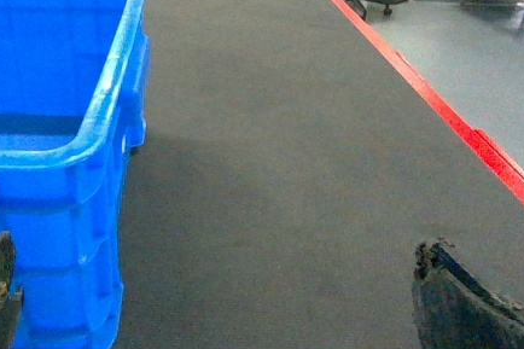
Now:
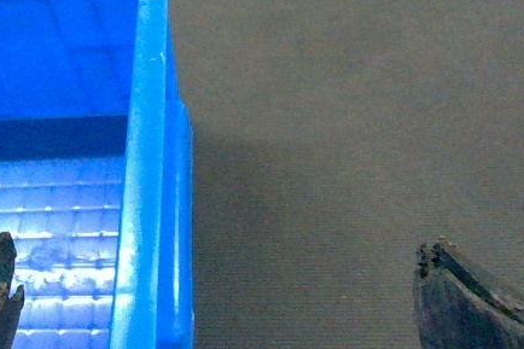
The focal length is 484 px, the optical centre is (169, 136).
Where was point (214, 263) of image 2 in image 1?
[154, 190]
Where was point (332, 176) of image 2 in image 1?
[241, 157]
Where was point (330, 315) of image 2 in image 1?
[231, 216]
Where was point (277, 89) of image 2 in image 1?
[208, 118]
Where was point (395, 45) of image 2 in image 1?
[290, 104]
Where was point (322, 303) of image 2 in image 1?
[227, 211]
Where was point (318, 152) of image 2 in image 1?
[232, 146]
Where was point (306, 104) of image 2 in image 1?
[227, 125]
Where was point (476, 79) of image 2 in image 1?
[341, 121]
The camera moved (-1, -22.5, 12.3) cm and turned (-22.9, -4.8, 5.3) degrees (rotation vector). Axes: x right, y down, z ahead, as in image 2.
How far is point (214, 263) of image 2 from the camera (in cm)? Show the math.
Same point in image 1: (154, 190)
Lens distortion: small
Corrected for the turn = (154, 190) rotated by (22.9, 4.8, -5.3) degrees = (191, -8)
Disparity in y = -8 − 263 = -271 px
Pixels from centre = -8 − 136 = -144 px
Depth = (focal length × move down − pixels from centre × move ahead) ÷ disparity = (484 × (-22.5) − (-144) × 12.3) ÷ (-271) = (-10890 − (-1771.2)) ÷ (-271) = -9118.8 ÷ (-271) = 33.6 cm
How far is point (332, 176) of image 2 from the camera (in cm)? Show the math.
Same point in image 1: (241, 157)
Lens distortion: small
Corrected for the turn = (241, 157) rotated by (22.9, 4.8, -5.3) degrees = (282, -55)
Disparity in y = -55 − 176 = -231 px
Pixels from centre = -55 − 136 = -191 px
Depth = (focal length × move down − pixels from centre × move ahead) ÷ disparity = (484 × (-22.5) − (-191) × 12.3) ÷ (-231) = (-10890 − (-2349.3)) ÷ (-231) = -8540.7 ÷ (-231) = 37.0 cm
